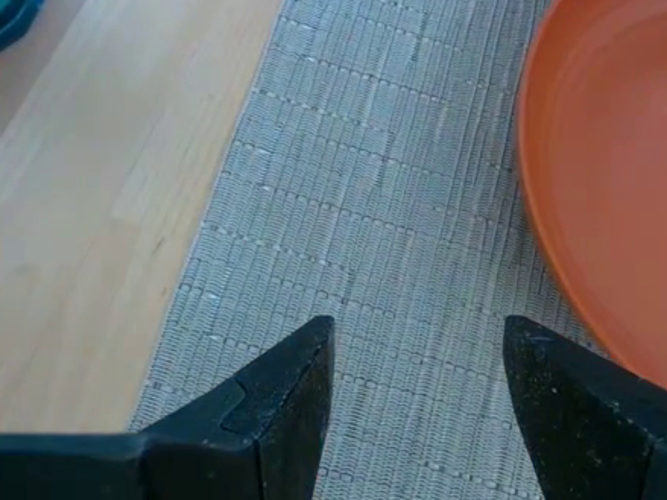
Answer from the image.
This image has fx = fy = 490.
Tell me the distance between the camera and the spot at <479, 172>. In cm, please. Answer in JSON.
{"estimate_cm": 18.5}
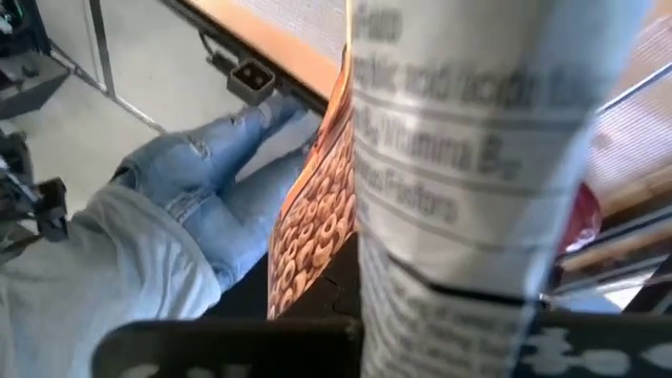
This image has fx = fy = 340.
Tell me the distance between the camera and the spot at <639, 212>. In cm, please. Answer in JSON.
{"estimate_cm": 35.0}
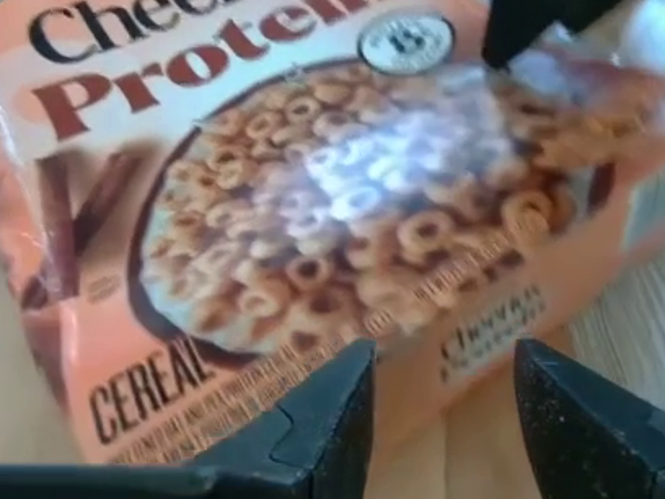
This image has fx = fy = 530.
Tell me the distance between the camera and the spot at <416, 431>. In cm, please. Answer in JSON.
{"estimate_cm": 14.4}
